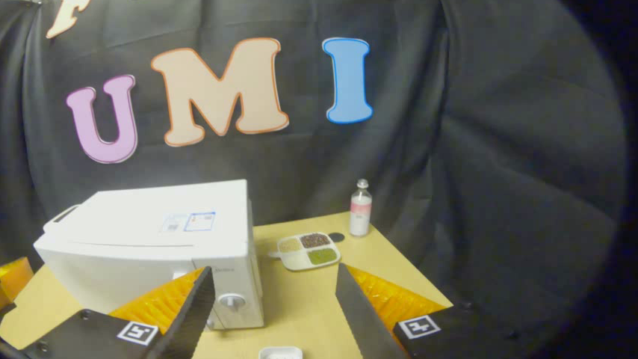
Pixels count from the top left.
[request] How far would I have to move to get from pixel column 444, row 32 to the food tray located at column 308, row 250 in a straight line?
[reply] 104.2 cm.
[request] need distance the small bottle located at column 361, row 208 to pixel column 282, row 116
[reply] 37.1 cm.
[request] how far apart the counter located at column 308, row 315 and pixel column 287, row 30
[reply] 81.6 cm.
